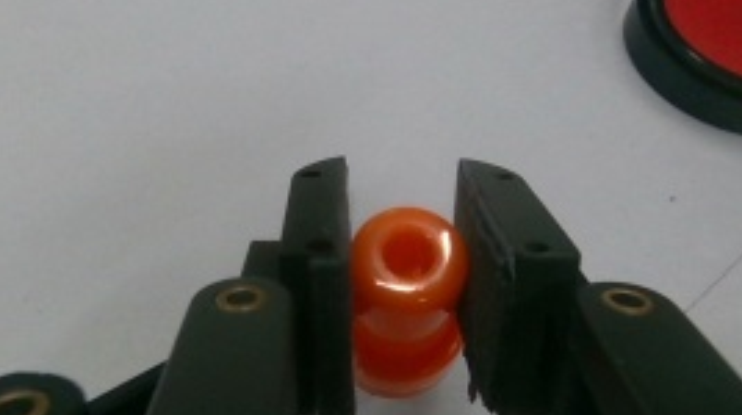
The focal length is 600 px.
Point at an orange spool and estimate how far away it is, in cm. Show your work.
Location: (411, 261)
Edges: (409, 208), (409, 394)
Size in pixels = 394 - 208 = 186 px
Real size ≈ 3.5 cm
Depth = focal length * real size / size in pixels = 600 * 3.5 / 186 = 11.3 cm
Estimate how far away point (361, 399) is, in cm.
12.6
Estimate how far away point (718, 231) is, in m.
0.149
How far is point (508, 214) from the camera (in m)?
0.093
